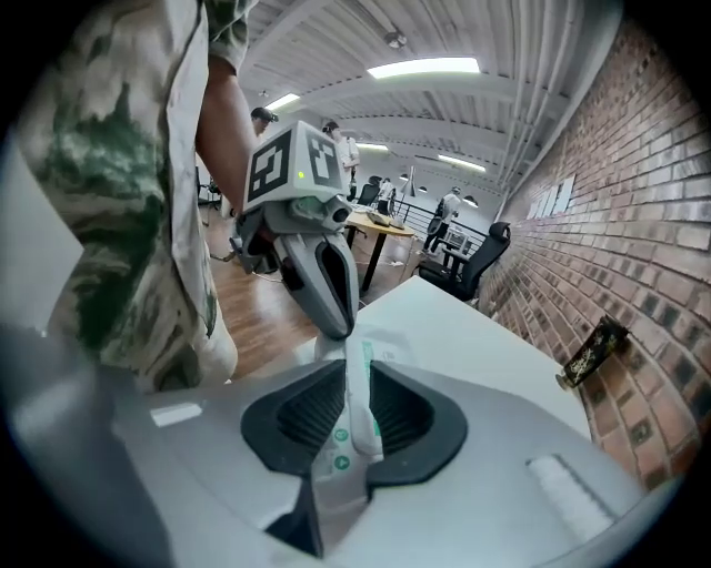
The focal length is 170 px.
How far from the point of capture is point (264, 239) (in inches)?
5.40

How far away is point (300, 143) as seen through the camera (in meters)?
0.100

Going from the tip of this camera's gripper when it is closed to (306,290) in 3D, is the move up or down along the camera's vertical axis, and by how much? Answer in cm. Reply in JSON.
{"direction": "up", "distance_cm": 4.5}

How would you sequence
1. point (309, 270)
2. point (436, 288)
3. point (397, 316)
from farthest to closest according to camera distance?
point (436, 288) → point (397, 316) → point (309, 270)

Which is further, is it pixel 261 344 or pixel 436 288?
pixel 261 344

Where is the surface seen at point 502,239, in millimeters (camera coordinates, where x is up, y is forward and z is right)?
(343, 1112, 1184)

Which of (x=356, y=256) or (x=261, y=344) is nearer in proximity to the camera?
(x=261, y=344)

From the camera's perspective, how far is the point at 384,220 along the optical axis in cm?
136.6

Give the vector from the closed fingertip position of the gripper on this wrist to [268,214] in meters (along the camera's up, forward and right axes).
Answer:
(0.102, 0.005, -0.061)

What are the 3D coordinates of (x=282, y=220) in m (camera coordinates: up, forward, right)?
(0.047, 0.120, -0.060)

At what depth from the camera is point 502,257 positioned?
6.383ft

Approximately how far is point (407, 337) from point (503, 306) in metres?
1.425

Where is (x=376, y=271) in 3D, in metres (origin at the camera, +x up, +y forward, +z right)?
(0.126, 2.251, 0.227)

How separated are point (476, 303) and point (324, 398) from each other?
107.02 inches

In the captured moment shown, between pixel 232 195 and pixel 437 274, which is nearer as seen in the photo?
pixel 232 195

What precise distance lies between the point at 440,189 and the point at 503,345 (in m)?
5.252

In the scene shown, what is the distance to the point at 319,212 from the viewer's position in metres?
0.145

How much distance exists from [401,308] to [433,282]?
1267mm

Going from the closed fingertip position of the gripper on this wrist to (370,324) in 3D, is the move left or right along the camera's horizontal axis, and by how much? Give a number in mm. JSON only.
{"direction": "right", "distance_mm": 26}

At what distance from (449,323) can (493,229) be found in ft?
4.956

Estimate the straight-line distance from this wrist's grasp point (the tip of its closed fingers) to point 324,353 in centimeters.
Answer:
3.7

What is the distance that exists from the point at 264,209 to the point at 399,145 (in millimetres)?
5754

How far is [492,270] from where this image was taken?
223.1 centimetres

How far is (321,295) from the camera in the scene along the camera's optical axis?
13.5cm

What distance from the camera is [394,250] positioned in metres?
3.261

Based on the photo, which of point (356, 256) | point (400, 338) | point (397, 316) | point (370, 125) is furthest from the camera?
point (370, 125)

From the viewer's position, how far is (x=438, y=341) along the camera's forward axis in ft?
0.925
